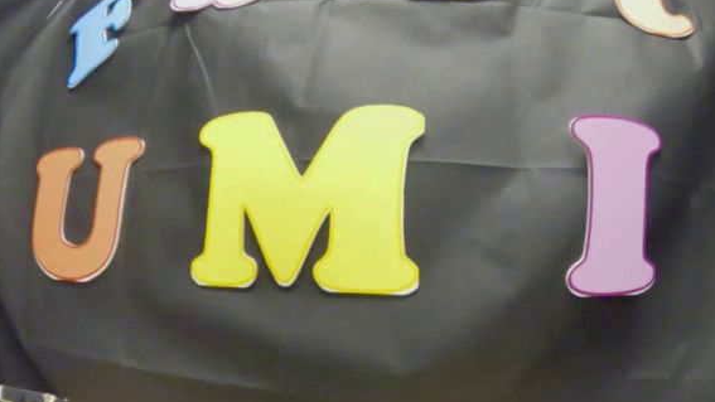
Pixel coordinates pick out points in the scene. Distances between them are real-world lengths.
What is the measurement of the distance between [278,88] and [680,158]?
2.243ft

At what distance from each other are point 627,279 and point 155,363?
78.5cm

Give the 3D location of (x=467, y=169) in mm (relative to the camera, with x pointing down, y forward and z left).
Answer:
(-57, 585, -159)

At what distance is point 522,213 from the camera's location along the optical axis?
1.822 ft

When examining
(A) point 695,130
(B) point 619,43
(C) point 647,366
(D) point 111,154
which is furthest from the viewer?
(D) point 111,154

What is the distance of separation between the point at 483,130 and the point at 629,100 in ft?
0.909

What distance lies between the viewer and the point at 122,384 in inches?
22.57

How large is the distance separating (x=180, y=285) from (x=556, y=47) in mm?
783

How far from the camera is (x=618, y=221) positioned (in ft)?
1.713

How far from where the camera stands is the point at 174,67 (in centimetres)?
70.5

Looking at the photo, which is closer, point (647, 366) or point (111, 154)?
point (647, 366)

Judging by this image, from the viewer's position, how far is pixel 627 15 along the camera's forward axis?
601mm

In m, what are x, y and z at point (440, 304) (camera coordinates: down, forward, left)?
(0.165, 0.546, -0.117)

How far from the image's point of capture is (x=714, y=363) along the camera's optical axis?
0.437m

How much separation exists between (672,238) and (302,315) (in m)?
0.608

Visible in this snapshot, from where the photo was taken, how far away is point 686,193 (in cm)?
51.5

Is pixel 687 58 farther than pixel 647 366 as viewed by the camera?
Yes

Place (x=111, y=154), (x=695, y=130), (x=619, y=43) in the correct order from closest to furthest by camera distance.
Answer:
(x=695, y=130) < (x=619, y=43) < (x=111, y=154)

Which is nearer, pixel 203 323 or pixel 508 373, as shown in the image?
pixel 508 373

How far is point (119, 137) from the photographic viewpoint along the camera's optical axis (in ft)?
2.269

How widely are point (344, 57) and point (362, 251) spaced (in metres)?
0.372

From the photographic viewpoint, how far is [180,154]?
655 mm

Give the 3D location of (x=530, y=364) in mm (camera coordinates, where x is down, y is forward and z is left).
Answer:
(270, 513, -256)
